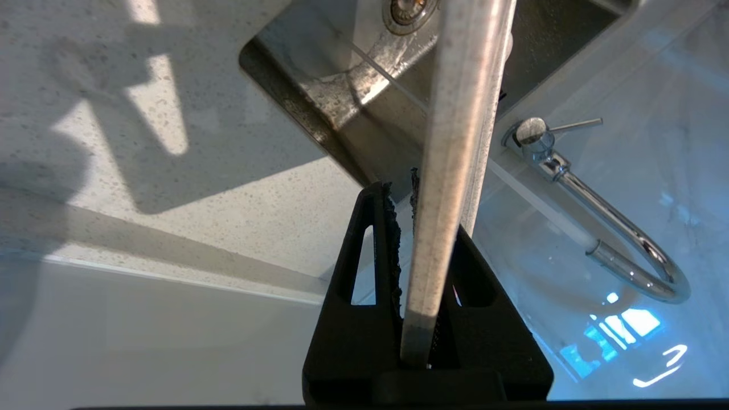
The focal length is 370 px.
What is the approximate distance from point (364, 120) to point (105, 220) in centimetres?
47.3

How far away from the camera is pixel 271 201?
391mm

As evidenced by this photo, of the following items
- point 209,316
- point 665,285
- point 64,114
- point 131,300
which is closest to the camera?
point 64,114

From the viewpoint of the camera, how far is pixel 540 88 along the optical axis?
1.946ft

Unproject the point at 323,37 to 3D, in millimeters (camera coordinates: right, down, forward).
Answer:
(-60, -251, 540)

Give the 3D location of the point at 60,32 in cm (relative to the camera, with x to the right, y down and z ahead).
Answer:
(-15.8, -9.1, 18.8)

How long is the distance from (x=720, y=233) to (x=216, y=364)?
0.699 m

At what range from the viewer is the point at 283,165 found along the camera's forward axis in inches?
14.24

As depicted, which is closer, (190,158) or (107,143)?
(107,143)

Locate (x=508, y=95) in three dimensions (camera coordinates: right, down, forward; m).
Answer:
(0.239, -0.184, 0.604)

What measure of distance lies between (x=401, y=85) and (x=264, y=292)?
1.435 feet

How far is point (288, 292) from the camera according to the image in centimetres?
48.1

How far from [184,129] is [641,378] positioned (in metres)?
0.663

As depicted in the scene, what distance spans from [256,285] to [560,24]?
0.636 metres

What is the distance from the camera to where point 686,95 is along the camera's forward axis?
1.984ft

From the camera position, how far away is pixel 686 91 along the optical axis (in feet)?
1.991

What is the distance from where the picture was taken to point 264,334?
387 millimetres

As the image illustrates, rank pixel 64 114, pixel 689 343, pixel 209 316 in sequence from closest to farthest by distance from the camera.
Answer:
pixel 64 114, pixel 209 316, pixel 689 343

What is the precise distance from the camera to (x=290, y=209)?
0.421 meters

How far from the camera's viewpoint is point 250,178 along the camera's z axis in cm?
34.8

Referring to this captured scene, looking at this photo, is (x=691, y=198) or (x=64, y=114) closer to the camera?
(x=64, y=114)

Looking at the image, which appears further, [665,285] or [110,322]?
[665,285]

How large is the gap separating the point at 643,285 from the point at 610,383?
8.97 inches
